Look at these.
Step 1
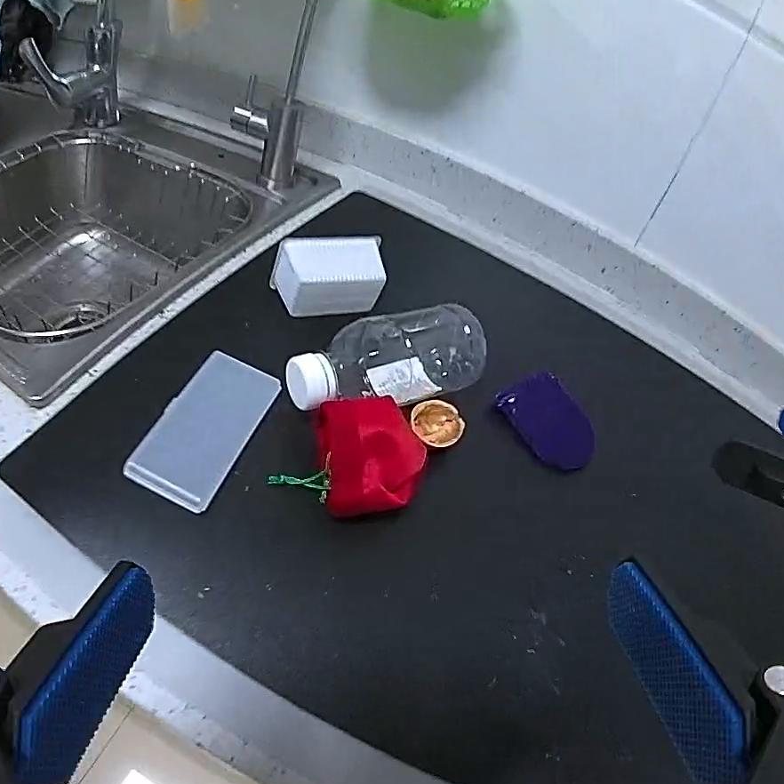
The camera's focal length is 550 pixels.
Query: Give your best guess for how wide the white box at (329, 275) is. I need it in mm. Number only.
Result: 58
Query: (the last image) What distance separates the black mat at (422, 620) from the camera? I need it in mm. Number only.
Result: 270
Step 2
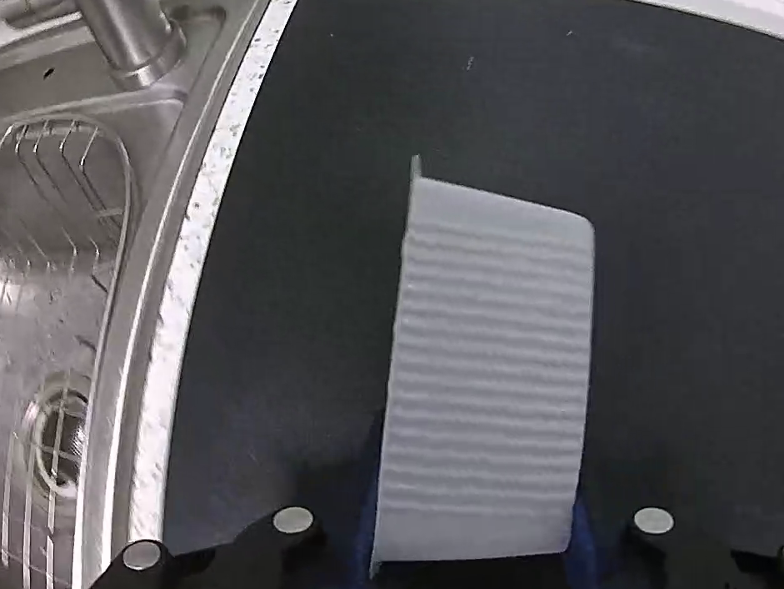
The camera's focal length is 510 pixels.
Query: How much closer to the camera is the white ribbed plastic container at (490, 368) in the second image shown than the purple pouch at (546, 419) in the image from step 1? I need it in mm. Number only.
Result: 285
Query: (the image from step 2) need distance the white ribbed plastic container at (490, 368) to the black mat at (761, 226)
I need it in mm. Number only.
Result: 133
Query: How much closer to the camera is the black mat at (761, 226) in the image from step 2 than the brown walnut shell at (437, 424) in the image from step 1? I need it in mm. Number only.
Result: 183
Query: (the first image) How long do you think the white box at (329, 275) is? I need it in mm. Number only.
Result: 85
